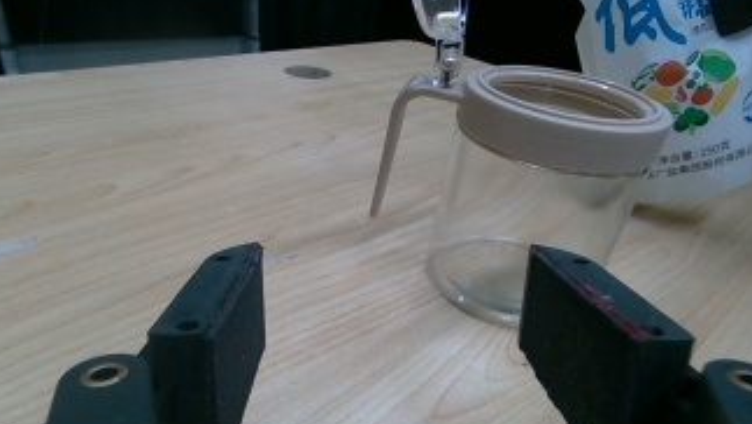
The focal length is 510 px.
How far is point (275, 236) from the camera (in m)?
0.264
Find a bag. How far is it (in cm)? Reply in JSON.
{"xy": [650, 45], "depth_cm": 26.8}
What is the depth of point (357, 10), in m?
1.985
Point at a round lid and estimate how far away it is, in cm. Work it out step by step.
Pixel: (559, 119)
Opposite edges: (464, 99), (662, 141)
Size in the image = √((662 − 464)² + (141 − 99)²) = 202 px
Physical size ≈ 7.2 cm
Distance from the camera = focal length × physical size ÷ size in the image = 510 × 7.2 ÷ 202 = 18.2 cm
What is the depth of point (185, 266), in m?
0.235
